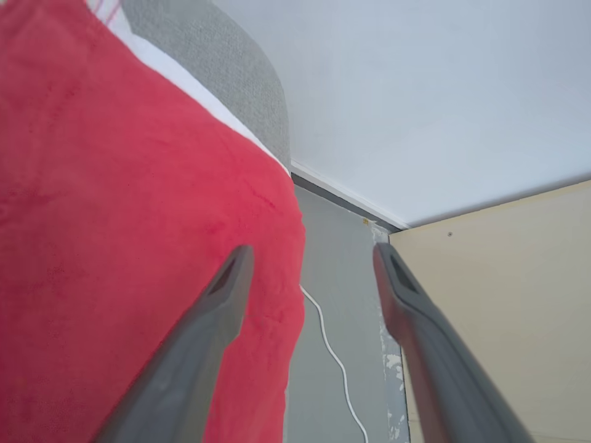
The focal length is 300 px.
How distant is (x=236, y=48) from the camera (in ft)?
1.019

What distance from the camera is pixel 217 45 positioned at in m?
0.289

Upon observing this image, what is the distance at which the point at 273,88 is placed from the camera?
0.345 meters

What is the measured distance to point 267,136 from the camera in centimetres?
30.3

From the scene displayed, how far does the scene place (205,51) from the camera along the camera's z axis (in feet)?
0.894

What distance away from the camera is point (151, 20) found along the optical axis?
0.235 m
